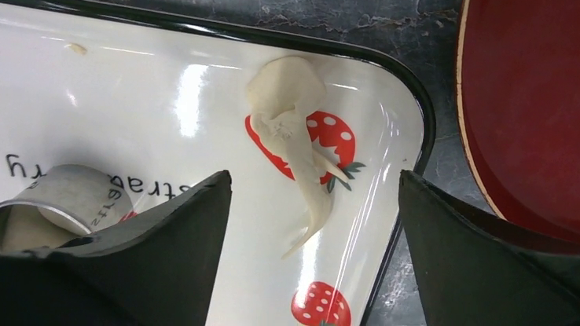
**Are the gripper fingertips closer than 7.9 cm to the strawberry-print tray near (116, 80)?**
no

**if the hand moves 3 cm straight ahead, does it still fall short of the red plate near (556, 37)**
yes

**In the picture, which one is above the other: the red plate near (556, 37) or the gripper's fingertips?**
the red plate near (556, 37)

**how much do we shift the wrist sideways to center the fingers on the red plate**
right by 10.8 cm

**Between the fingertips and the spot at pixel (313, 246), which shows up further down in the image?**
the spot at pixel (313, 246)

